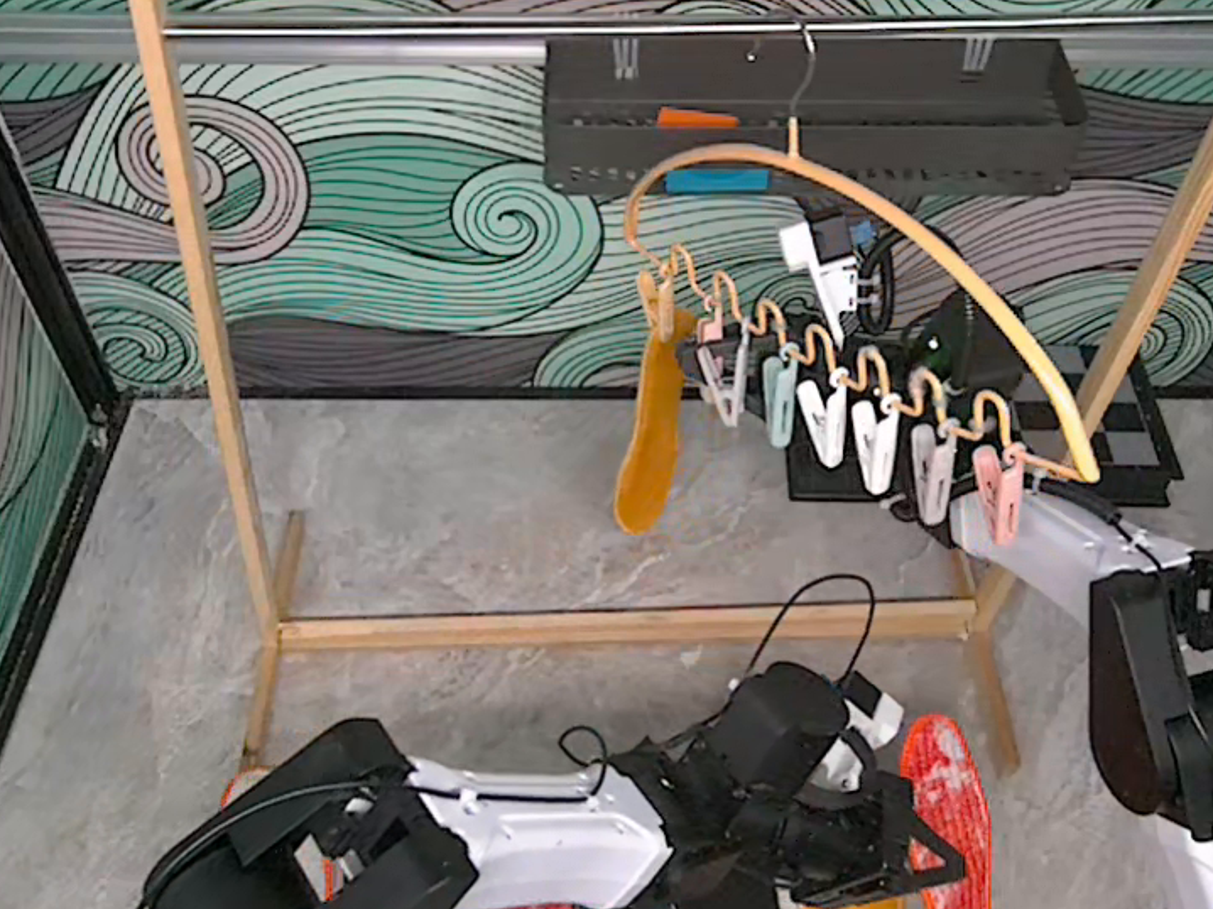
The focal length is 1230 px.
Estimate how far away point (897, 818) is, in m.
0.749
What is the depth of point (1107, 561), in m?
0.666
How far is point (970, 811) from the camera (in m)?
0.843
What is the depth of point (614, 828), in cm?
62.8
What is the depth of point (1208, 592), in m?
0.665
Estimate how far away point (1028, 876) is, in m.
0.916
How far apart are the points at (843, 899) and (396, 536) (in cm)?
54.0
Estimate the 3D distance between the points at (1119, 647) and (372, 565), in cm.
68.2
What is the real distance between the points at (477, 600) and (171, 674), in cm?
26.1
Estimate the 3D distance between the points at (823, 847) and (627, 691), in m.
0.304
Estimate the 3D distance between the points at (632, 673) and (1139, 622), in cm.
48.6
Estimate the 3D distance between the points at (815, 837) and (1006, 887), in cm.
24.6
